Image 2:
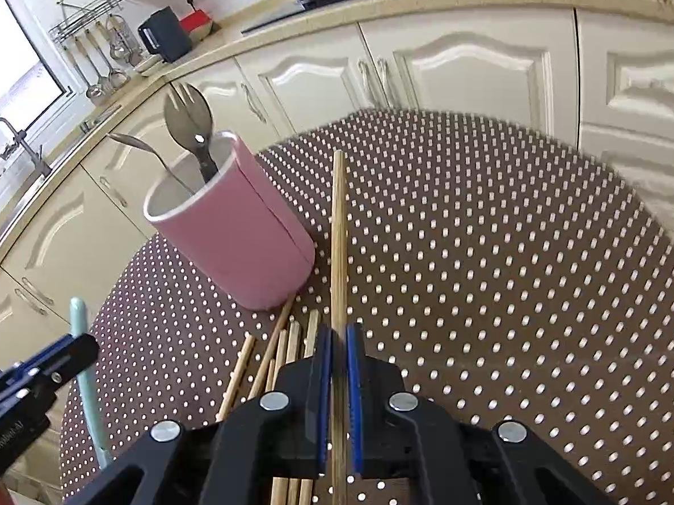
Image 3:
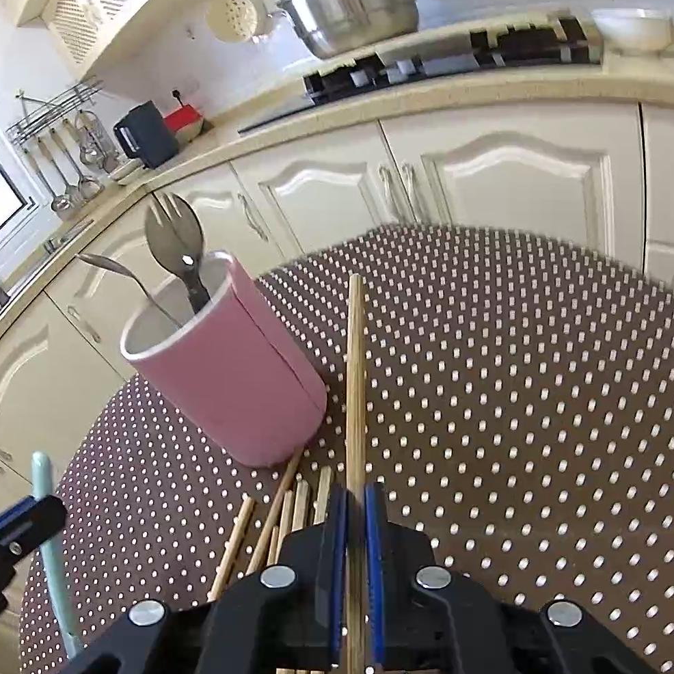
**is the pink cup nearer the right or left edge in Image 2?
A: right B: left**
B: left

